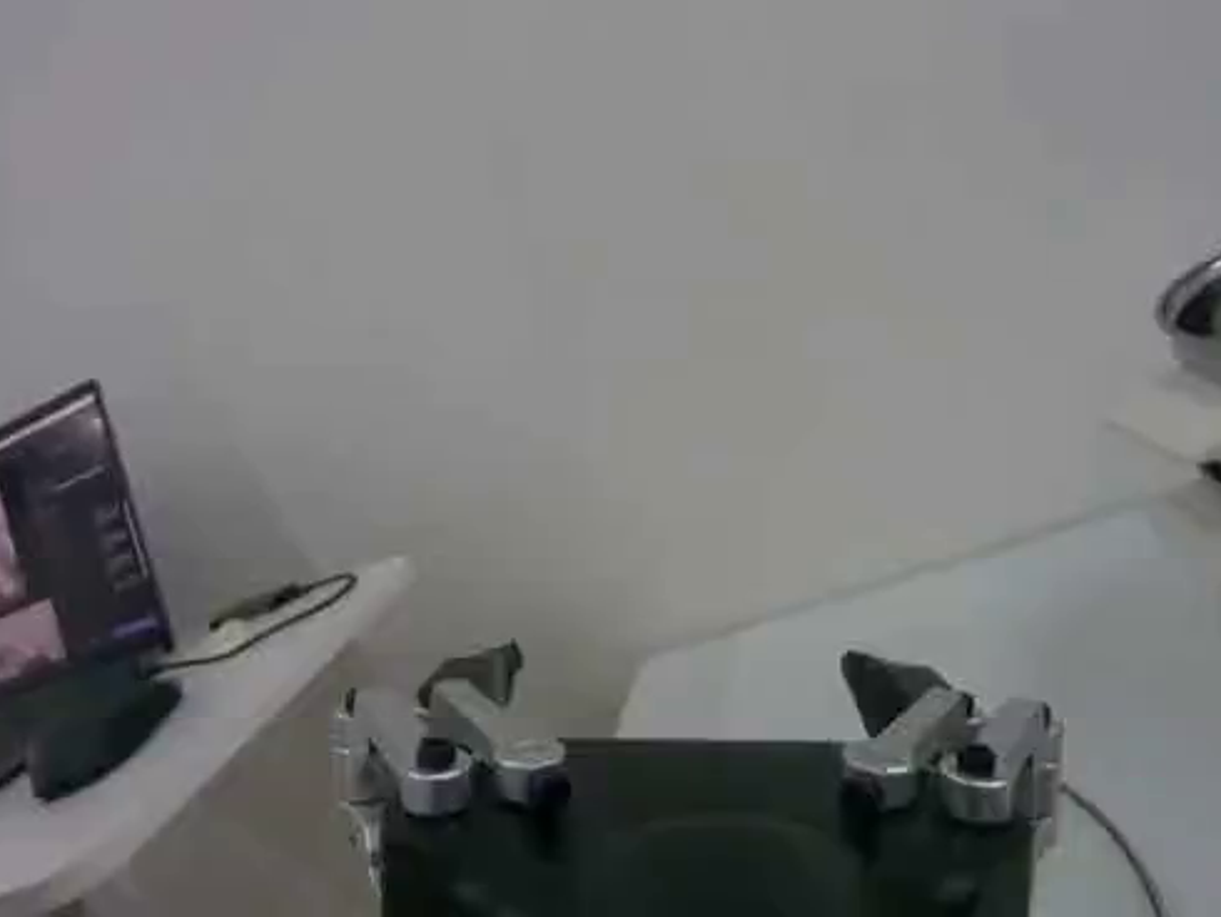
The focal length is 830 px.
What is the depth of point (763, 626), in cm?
77.4
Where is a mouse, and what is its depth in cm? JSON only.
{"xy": [90, 741], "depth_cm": 49.4}
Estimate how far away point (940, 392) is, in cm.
68.8
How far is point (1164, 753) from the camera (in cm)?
44.2
